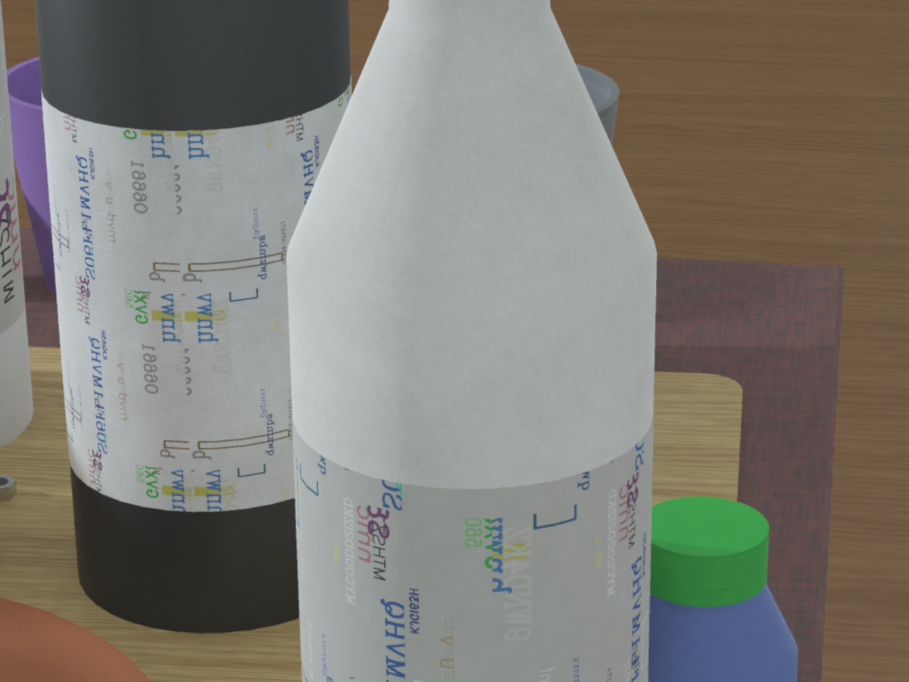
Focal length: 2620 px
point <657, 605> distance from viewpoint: 60.0 centimetres.
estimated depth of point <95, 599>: 78.6 centimetres.
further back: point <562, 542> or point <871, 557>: Point <871, 557>.
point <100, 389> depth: 75.1 centimetres.
